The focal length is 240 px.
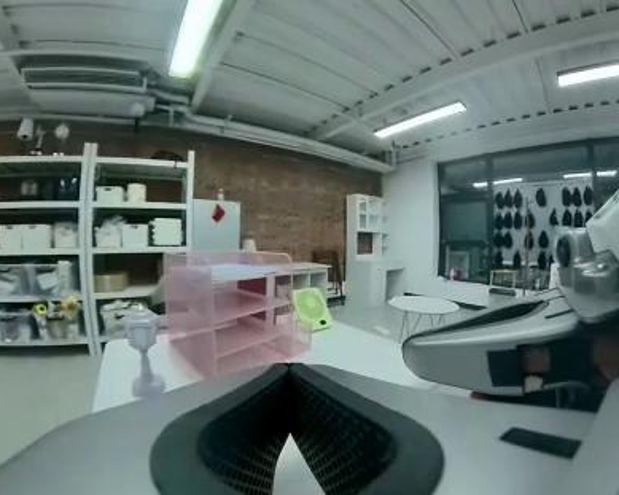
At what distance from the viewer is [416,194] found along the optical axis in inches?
172.59

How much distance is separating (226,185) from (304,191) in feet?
4.202

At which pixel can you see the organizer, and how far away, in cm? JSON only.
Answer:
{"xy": [231, 311], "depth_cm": 53.3}

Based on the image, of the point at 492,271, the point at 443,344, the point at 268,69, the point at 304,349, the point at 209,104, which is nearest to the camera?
the point at 443,344

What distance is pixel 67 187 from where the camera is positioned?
1548 mm

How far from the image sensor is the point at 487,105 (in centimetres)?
263.0

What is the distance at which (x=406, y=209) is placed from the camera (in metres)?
4.531

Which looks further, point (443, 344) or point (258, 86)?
point (258, 86)

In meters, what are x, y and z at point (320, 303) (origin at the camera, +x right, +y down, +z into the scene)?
(0.044, 0.213, 0.909)

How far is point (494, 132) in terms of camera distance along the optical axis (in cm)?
318.4

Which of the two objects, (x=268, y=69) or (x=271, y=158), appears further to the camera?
(x=271, y=158)

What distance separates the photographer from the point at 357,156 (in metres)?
3.913

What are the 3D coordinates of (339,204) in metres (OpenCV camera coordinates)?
(0.542, -0.763, 4.250)

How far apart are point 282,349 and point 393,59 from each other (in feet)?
8.990

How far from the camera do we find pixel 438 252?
4.228 meters

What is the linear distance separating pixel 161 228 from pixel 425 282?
429.9cm

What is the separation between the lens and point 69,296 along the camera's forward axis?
1.521 meters

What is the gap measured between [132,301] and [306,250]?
101.44 inches
